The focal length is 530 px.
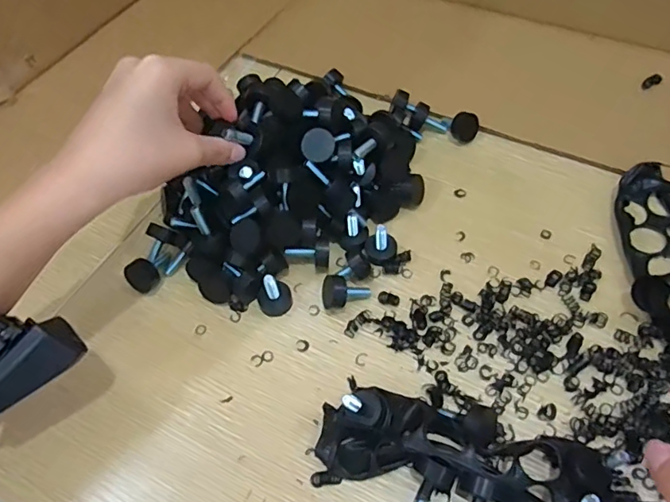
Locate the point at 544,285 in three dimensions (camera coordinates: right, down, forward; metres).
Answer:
(0.153, 0.026, 0.379)

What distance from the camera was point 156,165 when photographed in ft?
1.041

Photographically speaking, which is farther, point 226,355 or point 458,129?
point 458,129

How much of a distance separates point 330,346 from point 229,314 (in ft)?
0.261

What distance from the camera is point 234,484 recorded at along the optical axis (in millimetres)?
320

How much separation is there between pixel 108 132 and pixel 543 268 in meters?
0.305

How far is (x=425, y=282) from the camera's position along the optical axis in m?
0.390

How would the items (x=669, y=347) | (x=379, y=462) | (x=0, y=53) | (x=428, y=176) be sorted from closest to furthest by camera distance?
(x=379, y=462)
(x=669, y=347)
(x=428, y=176)
(x=0, y=53)

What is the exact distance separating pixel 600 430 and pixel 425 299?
140 mm

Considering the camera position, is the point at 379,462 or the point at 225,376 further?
the point at 225,376

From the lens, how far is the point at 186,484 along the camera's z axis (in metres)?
0.324

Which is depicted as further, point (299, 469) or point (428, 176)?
point (428, 176)

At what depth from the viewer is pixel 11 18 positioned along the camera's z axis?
1.728 ft

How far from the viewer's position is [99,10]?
0.594 m

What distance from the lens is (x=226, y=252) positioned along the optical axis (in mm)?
392

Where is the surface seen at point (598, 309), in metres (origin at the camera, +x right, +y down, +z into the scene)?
(0.186, 0.041, 0.362)

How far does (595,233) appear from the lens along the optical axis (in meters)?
0.398

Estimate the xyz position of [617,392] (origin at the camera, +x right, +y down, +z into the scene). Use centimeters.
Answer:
(18.2, 9.1, 32.8)

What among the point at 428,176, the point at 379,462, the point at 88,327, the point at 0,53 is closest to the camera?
the point at 379,462

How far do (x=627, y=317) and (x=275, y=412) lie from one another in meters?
0.251

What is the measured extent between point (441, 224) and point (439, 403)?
0.149 meters

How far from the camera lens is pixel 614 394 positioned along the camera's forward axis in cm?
32.8

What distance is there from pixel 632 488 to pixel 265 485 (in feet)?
0.708
